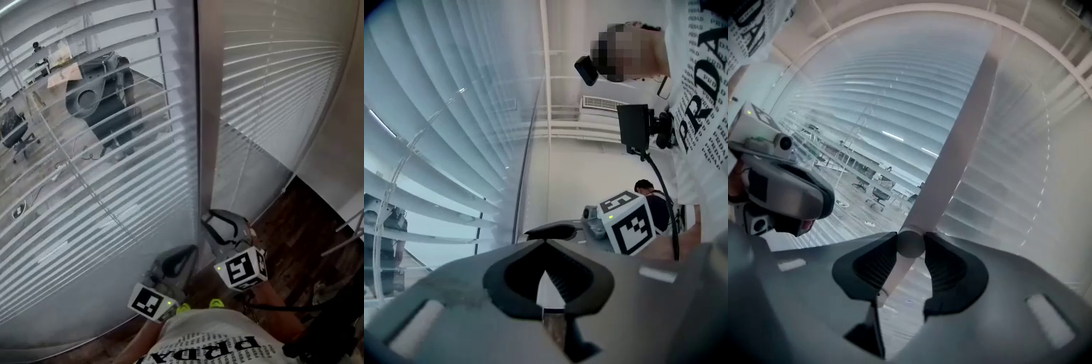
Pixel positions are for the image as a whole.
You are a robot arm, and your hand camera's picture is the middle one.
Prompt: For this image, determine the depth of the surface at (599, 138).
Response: 1.76 m.

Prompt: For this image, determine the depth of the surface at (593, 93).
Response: 1.53 m.

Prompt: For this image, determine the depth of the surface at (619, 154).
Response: 1.96 m.

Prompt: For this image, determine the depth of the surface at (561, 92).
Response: 1.61 m.

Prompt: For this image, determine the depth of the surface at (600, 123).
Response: 1.66 m.

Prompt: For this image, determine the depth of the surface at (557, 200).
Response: 1.60 m.

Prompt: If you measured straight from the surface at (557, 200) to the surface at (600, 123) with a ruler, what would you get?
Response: 1.53 m.

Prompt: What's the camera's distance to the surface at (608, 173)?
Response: 1.77 m.

